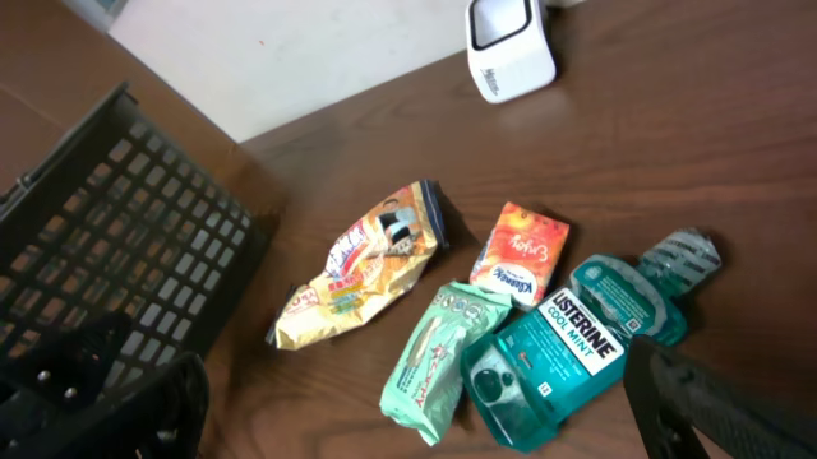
Please, the length of the snack bag near (381, 253)? No need to be exact. 19 cm
Which lies at a shorter distance from the camera: the snack bag near (381, 253) or the blue Listerine bottle? the blue Listerine bottle
what depth is the packet near (466, 311) at
No need to be exact. 30 cm
Work out how far the snack bag near (381, 253) is from the blue Listerine bottle near (538, 369). No need to be exact. 18 cm
